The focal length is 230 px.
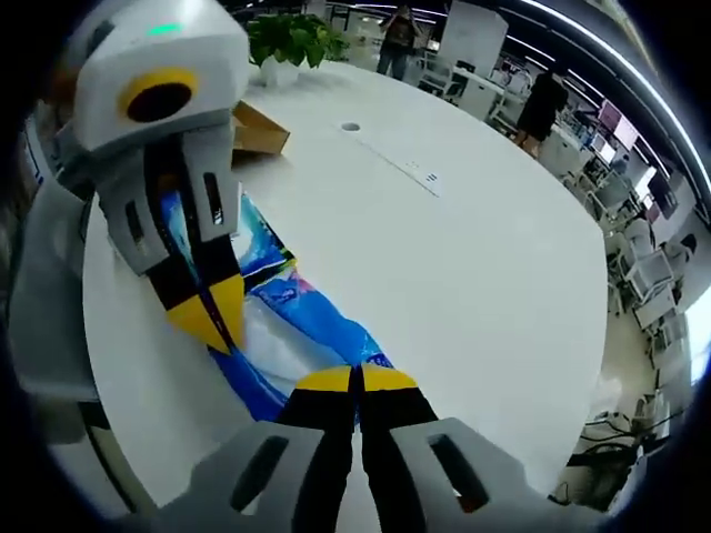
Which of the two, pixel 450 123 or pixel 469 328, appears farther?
pixel 450 123

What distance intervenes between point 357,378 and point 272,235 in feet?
0.54

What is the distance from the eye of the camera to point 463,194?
363mm

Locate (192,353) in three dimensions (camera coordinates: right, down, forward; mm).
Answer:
(-160, 90, 175)

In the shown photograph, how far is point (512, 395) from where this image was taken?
0.617ft

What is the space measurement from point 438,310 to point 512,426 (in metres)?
0.17

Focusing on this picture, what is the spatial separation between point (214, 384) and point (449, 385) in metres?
0.22

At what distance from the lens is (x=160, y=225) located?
0.08 meters

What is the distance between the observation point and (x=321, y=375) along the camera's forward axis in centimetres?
9.4

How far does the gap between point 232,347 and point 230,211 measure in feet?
0.27

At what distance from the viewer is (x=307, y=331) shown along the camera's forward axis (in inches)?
5.43

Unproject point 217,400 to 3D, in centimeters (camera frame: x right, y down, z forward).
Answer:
(-12.6, 12.5, 15.7)

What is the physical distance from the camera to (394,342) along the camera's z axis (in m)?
0.21

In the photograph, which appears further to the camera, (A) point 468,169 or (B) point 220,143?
(A) point 468,169

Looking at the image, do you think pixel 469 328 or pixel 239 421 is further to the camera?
pixel 469 328

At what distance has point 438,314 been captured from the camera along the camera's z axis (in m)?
0.24

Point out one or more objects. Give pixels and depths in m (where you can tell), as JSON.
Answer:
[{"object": "round white tabletop", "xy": [477, 244], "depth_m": 0.302}, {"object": "brown cardboard shoe box", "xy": [258, 126]}]

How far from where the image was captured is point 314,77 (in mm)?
705
